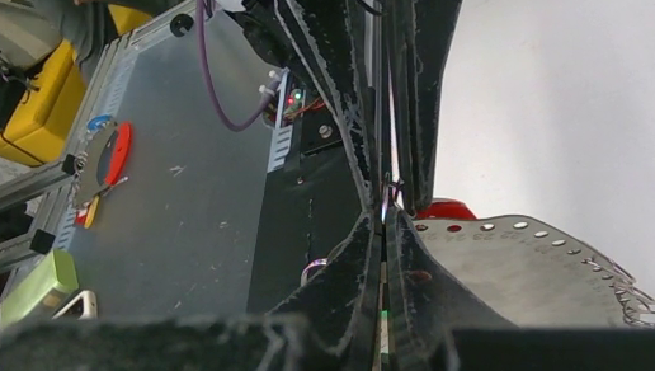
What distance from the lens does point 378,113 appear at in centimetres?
14.1

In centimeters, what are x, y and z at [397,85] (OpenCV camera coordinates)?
(1.8, -2.5, 13.5)

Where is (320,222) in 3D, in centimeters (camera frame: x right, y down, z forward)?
(-0.5, 3.4, 51.4)

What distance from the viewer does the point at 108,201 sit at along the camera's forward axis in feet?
2.52

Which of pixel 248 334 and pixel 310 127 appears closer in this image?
pixel 248 334

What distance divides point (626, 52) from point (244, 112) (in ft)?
1.43

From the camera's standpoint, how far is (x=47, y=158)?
2.53 metres

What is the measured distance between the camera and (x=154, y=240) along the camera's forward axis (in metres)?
0.66

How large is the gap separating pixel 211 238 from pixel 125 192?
21.5 cm

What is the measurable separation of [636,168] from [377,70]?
0.30 meters

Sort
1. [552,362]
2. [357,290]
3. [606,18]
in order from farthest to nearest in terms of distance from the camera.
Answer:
[606,18], [357,290], [552,362]

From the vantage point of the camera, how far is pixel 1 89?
250.8cm

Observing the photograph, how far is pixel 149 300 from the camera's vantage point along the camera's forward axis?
61.3 cm

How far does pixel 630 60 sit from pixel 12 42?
2812mm

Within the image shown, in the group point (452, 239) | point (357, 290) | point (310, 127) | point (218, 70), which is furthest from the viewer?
point (218, 70)

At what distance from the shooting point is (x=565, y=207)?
37.9 cm

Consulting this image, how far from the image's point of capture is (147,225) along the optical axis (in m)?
0.68

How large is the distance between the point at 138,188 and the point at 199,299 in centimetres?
23.5

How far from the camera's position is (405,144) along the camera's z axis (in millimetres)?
144

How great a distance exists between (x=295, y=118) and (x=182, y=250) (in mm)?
188

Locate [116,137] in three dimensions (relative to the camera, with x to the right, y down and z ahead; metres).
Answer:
(-0.306, -0.071, 0.836)

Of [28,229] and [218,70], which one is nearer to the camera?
[218,70]

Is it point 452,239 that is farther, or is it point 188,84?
point 188,84
